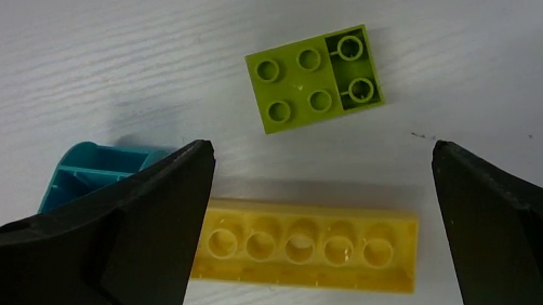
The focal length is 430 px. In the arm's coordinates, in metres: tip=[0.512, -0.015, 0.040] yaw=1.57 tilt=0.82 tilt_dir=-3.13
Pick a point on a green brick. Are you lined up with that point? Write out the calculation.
Green brick: at (320, 78)
Going straight down, the gripper lands at: (323, 136)
Gap right in the picture ~ 0.000 m
Gap up in the picture ~ 0.025 m
Picture right, in the arm's axes = (cos(yaw), sin(yaw)) = (cos(1.57), sin(1.57)) = (0.001, 1.000)
Picture up, in the arm's axes = (-sin(yaw), cos(yaw)) = (-1.000, 0.001)
Move = gap right * picture right + gap up * picture up = 0.000 * (0.001, 1.000) + 0.025 * (-1.000, 0.001) = (-0.025, 0.000) m
New position = tip + move = (0.512, -0.015) + (-0.025, 0.000) = (0.487, -0.015) m
Distance to move = sqrt((-0.025)**2 + 0.000**2) = 0.025 m
Lined up (within 0.02 m)? 0.025 >= 0.02, so no
